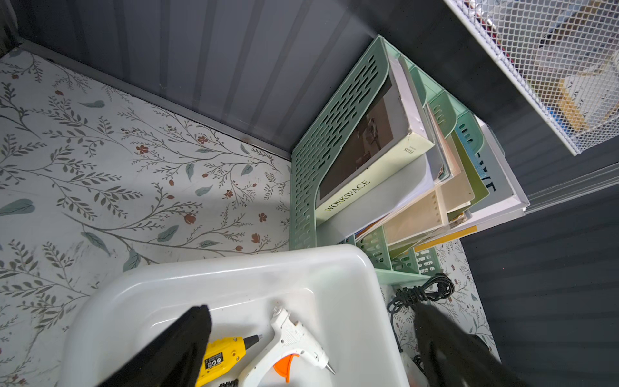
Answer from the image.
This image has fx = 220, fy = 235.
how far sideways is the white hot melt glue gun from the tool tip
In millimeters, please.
It comes to 23 mm left.
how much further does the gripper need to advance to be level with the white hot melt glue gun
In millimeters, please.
I'd say 125 mm.
